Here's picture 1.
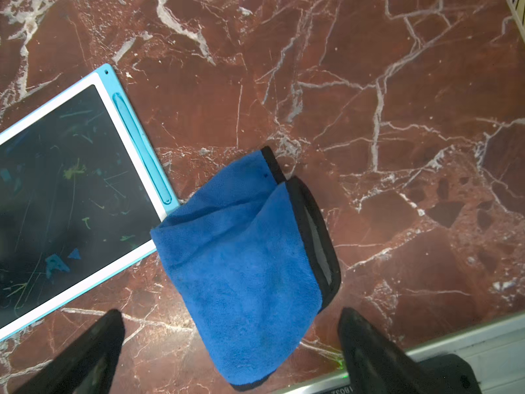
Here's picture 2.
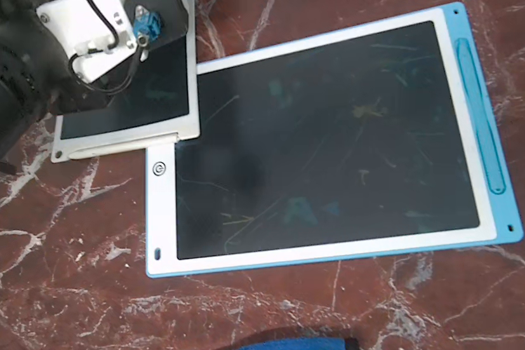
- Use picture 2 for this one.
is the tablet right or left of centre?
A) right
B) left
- A) right
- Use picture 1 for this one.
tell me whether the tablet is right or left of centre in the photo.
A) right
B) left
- B) left
